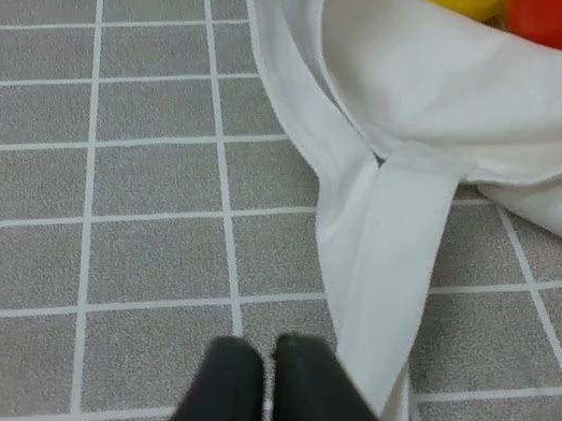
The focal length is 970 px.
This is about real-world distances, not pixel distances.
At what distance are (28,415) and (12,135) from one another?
12.2 centimetres

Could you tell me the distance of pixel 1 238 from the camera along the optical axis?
1.040 ft

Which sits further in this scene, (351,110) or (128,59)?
(128,59)

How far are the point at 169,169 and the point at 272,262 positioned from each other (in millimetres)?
57

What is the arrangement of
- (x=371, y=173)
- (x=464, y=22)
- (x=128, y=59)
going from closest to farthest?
(x=371, y=173) → (x=464, y=22) → (x=128, y=59)

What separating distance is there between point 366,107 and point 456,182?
6.8 centimetres

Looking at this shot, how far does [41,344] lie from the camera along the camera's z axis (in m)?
0.288

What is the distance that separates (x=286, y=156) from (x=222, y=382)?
25.4cm

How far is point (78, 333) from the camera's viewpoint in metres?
0.291

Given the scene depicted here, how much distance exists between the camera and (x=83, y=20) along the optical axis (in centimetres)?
40.8

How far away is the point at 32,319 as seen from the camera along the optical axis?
29.4 centimetres

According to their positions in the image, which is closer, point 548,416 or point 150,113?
point 548,416

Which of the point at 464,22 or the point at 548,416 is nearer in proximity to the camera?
the point at 548,416

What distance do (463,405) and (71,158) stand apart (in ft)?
0.528

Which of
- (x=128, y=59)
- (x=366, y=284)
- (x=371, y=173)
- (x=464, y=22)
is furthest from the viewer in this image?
(x=128, y=59)

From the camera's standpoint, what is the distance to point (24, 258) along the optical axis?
0.312 metres

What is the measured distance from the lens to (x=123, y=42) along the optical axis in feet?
1.309

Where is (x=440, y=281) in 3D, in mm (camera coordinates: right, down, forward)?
(51, 23, 314)

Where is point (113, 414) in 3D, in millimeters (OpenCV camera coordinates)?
(-47, 57, 272)

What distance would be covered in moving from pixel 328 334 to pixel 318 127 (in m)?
0.065

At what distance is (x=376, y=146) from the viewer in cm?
31.5

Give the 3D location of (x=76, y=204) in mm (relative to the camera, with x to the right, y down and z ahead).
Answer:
(-70, -2, 330)

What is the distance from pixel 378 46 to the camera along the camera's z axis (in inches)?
13.74
